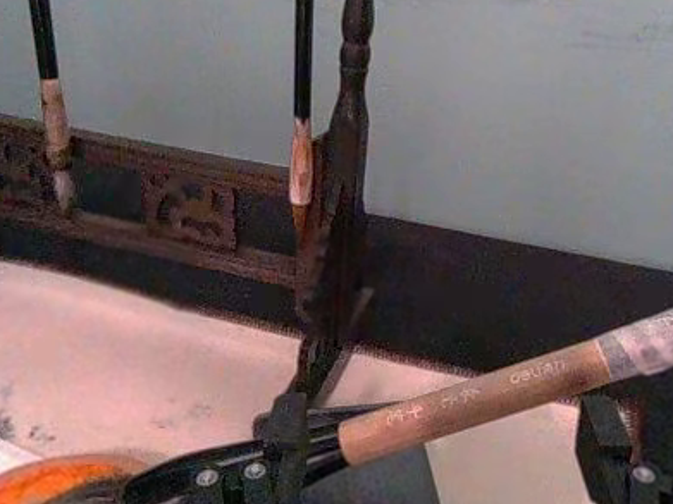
Query: What is the Euclidean distance between the surface at x=579, y=114 and the surface at x=580, y=74?
Result: 0.026 m
Query: What's the distance between the surface at x=197, y=279 and the surface at x=401, y=0?
Result: 0.213 m
Query: What's the z-distance of the surface at x=360, y=128 from the camera?
Result: 0.277 m
Query: At what distance from the camera does the surface at x=579, y=114 appear?
Result: 0.412 m
Query: is the camera less than 1 m away from the surface at x=396, y=246
True or false?
Result: true
Query: Please tell me the depth of the surface at x=401, y=0 as seen from the camera.
Result: 0.418 m
Query: From the camera, how far is the surface at x=580, y=74?
Result: 0.400 m
Query: What is the depth value of the surface at x=315, y=54?
Result: 0.456 m
